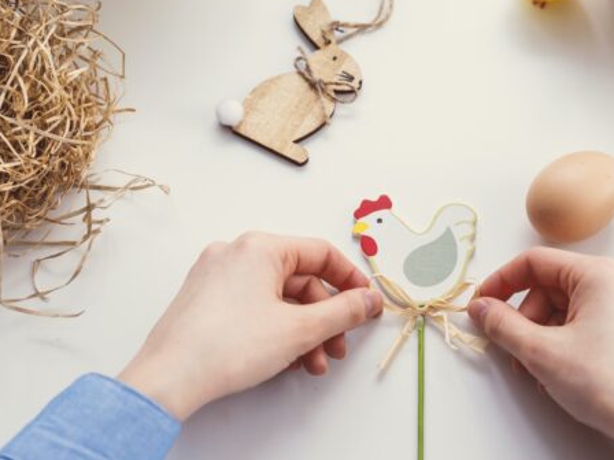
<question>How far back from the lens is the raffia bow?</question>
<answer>73.4 centimetres</answer>
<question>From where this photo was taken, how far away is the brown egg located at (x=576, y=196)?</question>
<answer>72.1 centimetres</answer>
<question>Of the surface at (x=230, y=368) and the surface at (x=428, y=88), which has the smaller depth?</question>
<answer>the surface at (x=230, y=368)</answer>
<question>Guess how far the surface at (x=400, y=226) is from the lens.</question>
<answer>75.8 centimetres</answer>
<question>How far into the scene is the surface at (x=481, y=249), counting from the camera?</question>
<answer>75.4 centimetres</answer>
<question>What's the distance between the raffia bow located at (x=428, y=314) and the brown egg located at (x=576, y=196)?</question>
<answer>10.0 centimetres</answer>
